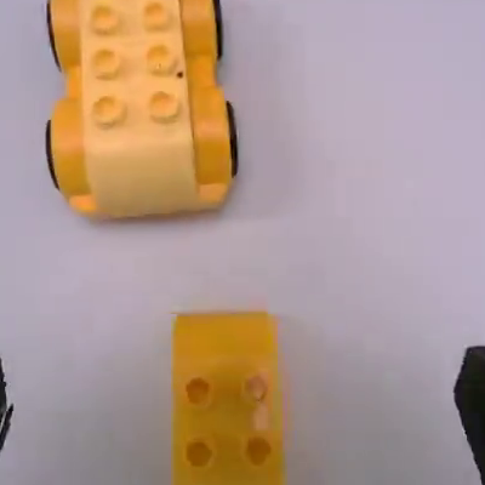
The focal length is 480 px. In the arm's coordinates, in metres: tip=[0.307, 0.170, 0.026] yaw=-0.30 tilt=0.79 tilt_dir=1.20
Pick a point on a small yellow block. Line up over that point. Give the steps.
Small yellow block: pixel (227, 349)
Going straight down, the gripper lands at: (225, 375)
Offset right in the image ≈ 0.000 m
Offset up in the image ≈ 0.006 m
Image right, in the arm's axes = (cos(yaw), sin(yaw)) = (cos(-0.30), sin(-0.30)) = (0.955, -0.296)
Image up, in the arm's axes = (-sin(yaw), cos(yaw)) = (0.296, 0.955)
Move = offset right × image right + offset up × image up = 0.000 × (0.955, -0.296) + 0.006 × (0.296, 0.955) = (0.002, 0.006) m
Target = tip + move = (0.307, 0.170) + (0.002, 0.006) = (0.309, 0.176) m
Length of the move = √(0.002² + 0.006²) = 0.006 m
Lined up already (within 0.02 m)? 0.006 < 0.02, so yes
